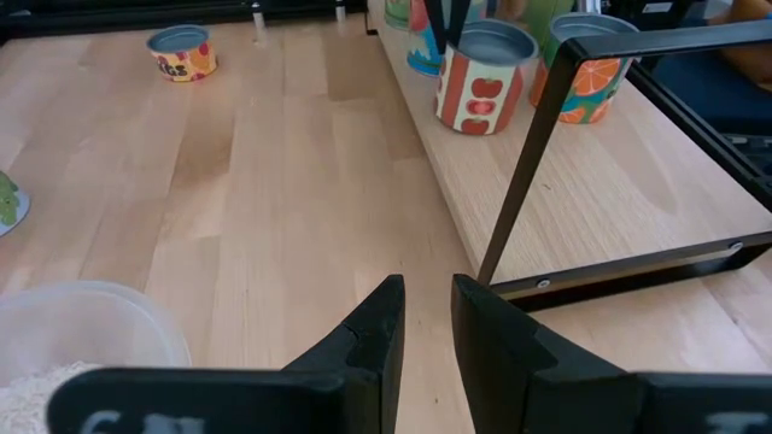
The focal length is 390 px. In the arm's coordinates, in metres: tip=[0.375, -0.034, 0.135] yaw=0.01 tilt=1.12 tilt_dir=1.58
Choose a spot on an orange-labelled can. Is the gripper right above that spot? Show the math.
Orange-labelled can: at (181, 46)
Going straight down, the gripper lands: below the picture
Offset right in the picture ≈ -0.230 m
Offset up in the picture ≈ 0.353 m
Picture right, in the arm's axes = (cos(yaw), sin(yaw)) = (cos(0.01), sin(0.01)) = (1.000, 0.010)
Picture up, in the arm's axes = (-sin(yaw), cos(yaw)) = (-0.010, 1.000)
Move = offset right * picture right + offset up * picture up = -0.230 * (1.000, 0.010) + 0.353 * (-0.010, 1.000) = (-0.234, 0.351) m
Goal = tip + move = (0.375, -0.034) + (-0.234, 0.351) = (0.141, 0.317) m
Length of the move = sqrt((-0.234)^2 + 0.351^2) = 0.422 m
Lined up (within 0.02 m)? 0.422 >= 0.02, so no
